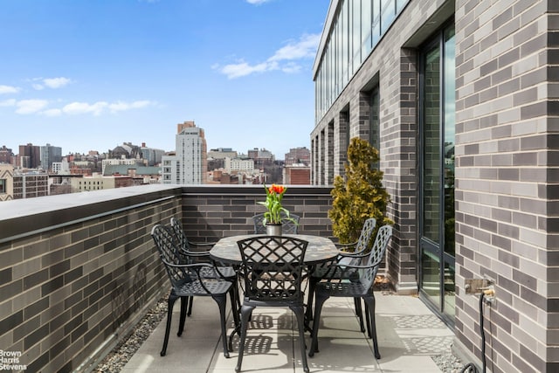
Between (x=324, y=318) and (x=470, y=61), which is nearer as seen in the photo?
(x=470, y=61)

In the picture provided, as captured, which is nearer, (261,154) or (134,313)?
(134,313)

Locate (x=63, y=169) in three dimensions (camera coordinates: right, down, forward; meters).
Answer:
(-3.33, -0.27, 6.50)

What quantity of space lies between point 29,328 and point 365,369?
214cm

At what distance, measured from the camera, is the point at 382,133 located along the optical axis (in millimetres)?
5473

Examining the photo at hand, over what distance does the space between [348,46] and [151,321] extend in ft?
23.6

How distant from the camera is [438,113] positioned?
4262 millimetres

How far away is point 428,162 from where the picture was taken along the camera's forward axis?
4461 mm

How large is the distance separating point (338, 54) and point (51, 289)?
32.1 ft

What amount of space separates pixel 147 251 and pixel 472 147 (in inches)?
122

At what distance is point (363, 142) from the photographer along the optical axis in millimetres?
5062

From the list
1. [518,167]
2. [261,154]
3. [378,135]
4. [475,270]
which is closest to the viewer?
[518,167]

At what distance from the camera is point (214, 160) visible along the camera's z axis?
20.5 meters

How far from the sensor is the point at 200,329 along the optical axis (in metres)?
3.76

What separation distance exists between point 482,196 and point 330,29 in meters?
11.1

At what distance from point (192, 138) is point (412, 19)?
21.0 meters

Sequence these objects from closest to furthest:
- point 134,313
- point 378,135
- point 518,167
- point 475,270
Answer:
point 518,167 → point 475,270 → point 134,313 → point 378,135

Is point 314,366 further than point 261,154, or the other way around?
point 261,154

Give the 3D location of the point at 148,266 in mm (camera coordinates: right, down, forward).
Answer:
(-1328, 817, 4289)

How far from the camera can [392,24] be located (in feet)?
16.6

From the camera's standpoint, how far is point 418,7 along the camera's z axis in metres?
4.10

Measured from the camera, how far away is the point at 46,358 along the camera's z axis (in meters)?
2.36

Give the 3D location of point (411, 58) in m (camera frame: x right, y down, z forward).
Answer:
(1.48, -1.42, 4.71)
